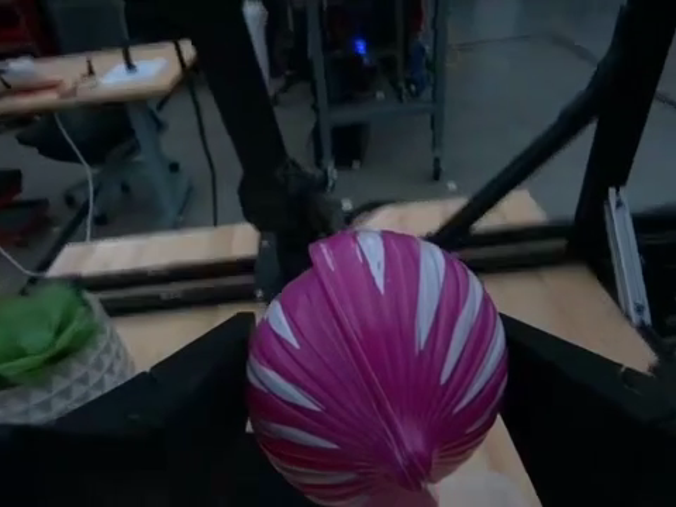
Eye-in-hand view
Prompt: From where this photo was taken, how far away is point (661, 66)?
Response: 44.6 centimeters.

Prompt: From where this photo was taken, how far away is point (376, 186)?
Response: 232.8 centimeters.

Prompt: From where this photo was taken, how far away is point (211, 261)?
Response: 68.9 centimeters.

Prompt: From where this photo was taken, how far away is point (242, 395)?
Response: 8.9 centimeters.

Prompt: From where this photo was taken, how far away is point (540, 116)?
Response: 268.9 centimeters.

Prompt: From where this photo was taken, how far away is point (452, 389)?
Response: 7.4 centimeters.

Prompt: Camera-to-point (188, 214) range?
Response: 228.2 centimeters.

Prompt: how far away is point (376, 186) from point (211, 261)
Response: 172.0 centimeters.

